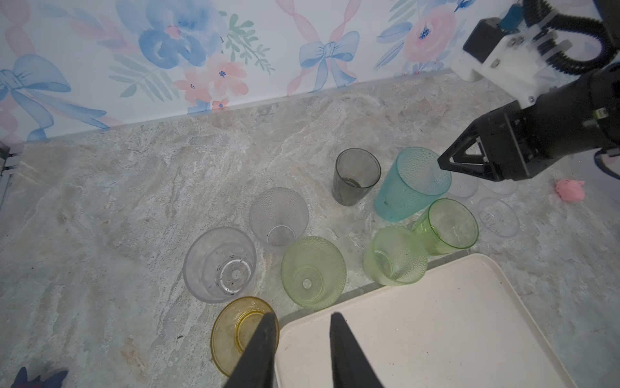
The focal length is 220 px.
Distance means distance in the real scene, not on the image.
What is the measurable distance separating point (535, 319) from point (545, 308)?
3.0 centimetres

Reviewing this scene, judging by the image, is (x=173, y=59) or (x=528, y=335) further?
(x=173, y=59)

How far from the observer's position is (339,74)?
0.553 meters

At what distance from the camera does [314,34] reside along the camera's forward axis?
0.459 m

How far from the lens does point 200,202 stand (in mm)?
390

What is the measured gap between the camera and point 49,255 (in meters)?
0.334

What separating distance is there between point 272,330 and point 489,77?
29.0cm

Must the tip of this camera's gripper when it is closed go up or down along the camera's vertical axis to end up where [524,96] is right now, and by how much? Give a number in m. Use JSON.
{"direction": "up", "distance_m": 0.140}

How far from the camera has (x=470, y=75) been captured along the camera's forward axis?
235mm

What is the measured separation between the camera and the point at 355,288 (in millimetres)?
343

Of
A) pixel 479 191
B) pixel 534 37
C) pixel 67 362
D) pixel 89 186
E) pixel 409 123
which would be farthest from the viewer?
pixel 409 123

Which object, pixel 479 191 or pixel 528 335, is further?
pixel 479 191

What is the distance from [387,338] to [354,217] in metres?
0.179

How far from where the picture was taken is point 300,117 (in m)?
0.499

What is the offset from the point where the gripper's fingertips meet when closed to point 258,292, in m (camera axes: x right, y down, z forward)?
(-0.071, 0.083, 0.237)

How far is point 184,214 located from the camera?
14.88 inches

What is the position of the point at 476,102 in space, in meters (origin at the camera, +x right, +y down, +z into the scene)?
(0.444, -0.233, 0.564)

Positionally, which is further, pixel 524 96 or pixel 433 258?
pixel 433 258

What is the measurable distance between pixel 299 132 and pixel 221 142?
166mm

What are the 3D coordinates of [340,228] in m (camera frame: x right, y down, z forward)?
(0.062, 0.051, 0.387)

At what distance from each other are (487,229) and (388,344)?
0.912ft

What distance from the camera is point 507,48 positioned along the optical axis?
20.8cm

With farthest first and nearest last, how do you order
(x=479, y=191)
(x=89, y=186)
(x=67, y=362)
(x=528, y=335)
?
(x=479, y=191) > (x=89, y=186) > (x=528, y=335) > (x=67, y=362)

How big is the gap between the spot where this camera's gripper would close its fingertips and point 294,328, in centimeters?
24.8

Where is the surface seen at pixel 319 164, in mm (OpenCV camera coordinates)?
(29, -65, 446)

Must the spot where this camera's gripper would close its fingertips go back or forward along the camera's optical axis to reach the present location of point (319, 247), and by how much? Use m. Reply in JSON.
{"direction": "forward", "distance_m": 0.174}

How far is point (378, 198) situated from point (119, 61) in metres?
0.514
